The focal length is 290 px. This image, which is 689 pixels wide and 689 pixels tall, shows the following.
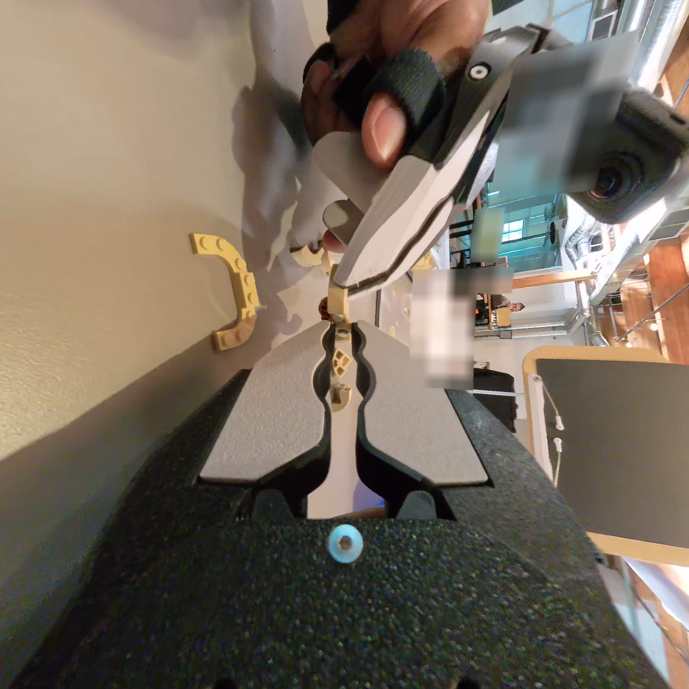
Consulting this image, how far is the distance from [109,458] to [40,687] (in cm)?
6.1

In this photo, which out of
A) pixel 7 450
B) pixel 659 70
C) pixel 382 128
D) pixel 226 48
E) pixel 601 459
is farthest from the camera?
pixel 659 70

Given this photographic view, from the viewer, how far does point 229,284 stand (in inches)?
5.21

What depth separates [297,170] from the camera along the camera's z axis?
0.599ft

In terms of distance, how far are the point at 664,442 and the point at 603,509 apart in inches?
6.03

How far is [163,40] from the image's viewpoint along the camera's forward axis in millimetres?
111

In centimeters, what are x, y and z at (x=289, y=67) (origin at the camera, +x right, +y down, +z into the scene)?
(-3.5, -17.3, 18.0)

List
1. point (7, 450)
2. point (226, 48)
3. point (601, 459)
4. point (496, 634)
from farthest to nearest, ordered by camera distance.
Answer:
point (601, 459)
point (226, 48)
point (7, 450)
point (496, 634)

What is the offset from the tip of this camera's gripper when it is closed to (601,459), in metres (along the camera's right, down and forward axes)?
(0.430, 0.202, 0.339)

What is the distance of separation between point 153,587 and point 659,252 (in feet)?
20.875

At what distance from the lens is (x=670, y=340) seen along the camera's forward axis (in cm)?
417.2

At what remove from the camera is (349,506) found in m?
0.217

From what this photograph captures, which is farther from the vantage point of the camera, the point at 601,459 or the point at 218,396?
the point at 601,459

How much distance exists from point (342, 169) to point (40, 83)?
94mm

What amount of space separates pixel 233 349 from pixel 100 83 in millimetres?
98

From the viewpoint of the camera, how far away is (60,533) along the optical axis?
78 millimetres

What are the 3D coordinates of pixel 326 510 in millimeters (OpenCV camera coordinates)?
(-12, 109, 191)

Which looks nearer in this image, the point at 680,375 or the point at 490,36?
the point at 490,36

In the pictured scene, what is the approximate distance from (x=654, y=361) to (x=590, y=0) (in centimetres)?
712.5

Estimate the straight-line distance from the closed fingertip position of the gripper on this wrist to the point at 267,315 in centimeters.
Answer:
4.2

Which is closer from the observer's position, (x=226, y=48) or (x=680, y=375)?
(x=226, y=48)

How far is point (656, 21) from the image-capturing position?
3461 mm

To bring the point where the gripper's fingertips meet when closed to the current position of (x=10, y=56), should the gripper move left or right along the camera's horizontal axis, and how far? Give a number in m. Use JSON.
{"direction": "left", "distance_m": 0.086}

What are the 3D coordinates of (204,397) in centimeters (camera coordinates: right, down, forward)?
(-5.7, 2.2, 11.8)

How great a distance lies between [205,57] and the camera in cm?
12.7

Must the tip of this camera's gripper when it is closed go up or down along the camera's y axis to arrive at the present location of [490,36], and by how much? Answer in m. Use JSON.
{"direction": "up", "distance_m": 0.119}

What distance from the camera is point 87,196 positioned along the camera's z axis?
3.44 inches
